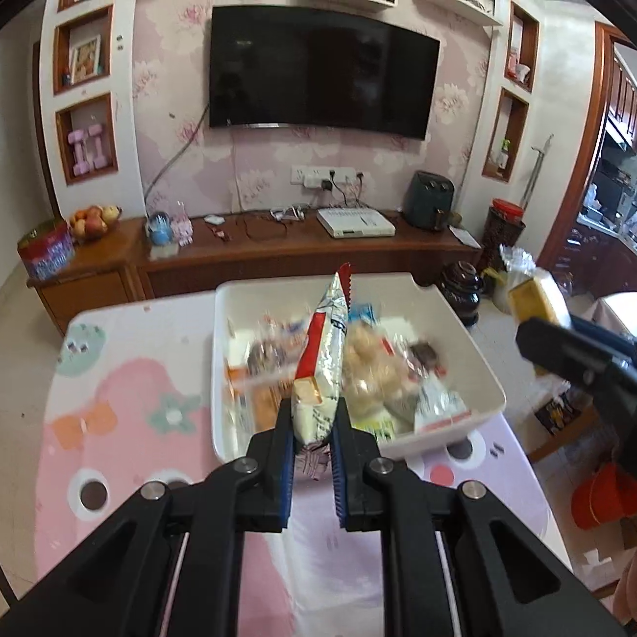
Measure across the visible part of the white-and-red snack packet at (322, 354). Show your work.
True size ~ 1.5 cm
Opposite edges: (302, 352), (342, 357)
Apparent size = sqrt((342 - 302)**2 + (357 - 352)**2) = 40 px
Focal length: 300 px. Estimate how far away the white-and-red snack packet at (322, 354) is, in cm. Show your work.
Distance from the camera = focal length * true size / apparent size = 300 * 1.5 / 40 = 11.2 cm
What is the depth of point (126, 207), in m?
1.12
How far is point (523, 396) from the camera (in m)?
1.18
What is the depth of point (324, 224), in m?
1.34
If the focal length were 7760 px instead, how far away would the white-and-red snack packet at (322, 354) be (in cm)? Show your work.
Distance from the camera = focal length * true size / apparent size = 7760 * 1.5 / 40 = 291.0 cm
